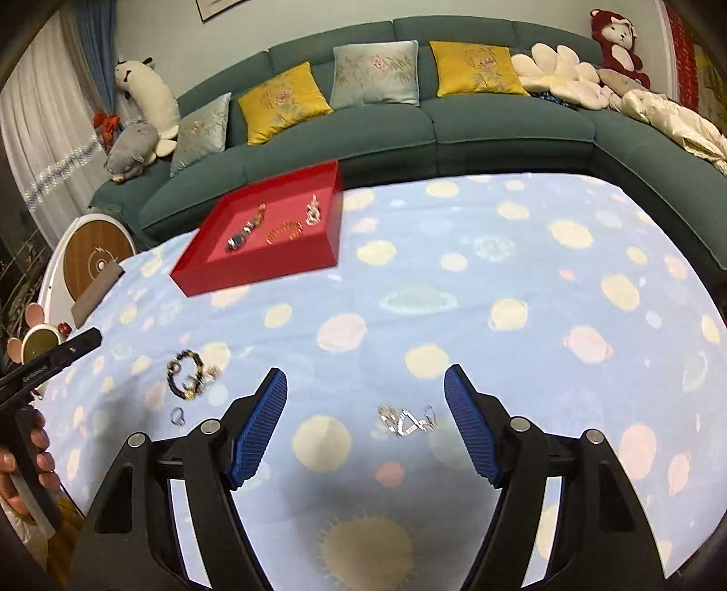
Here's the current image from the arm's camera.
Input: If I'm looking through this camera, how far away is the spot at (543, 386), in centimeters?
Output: 17.5 cm
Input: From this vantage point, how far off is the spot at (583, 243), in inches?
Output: 10.3 in
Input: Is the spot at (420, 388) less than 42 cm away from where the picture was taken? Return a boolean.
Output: true
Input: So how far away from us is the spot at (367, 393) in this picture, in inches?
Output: 8.3 in
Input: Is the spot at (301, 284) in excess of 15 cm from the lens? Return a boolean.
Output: true
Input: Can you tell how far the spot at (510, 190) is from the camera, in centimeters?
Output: 36.5 cm
